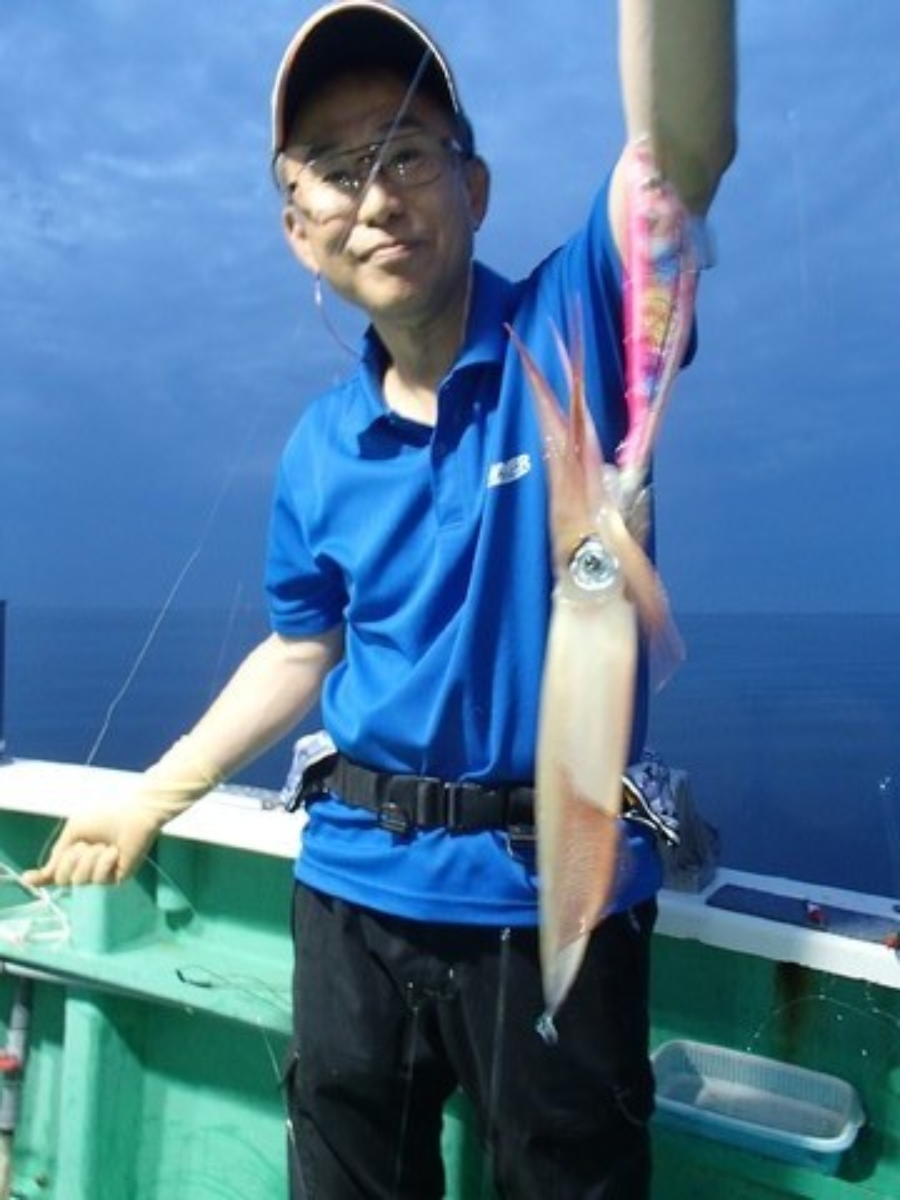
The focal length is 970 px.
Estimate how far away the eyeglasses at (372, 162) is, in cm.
88.0
